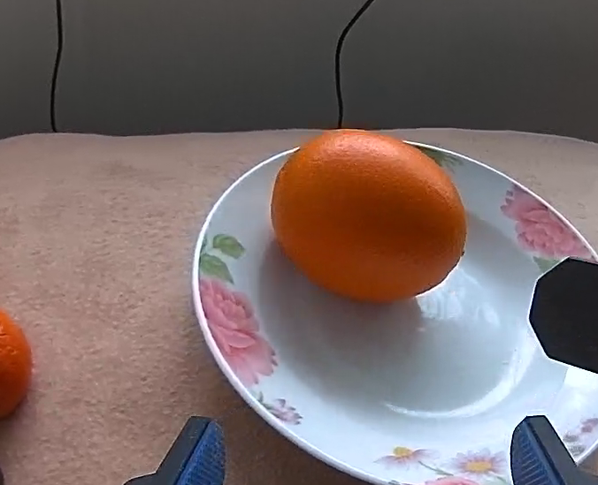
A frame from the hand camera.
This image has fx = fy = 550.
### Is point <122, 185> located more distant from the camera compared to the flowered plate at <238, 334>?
Yes.

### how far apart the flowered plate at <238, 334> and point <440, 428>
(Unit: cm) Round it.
8

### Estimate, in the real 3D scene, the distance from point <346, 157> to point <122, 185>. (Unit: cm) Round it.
13

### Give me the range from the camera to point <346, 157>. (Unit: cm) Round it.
19

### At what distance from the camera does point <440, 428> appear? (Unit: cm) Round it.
18

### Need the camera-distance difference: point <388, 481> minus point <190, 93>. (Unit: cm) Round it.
-29

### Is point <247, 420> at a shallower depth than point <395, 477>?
No.

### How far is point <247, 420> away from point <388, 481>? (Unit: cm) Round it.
6

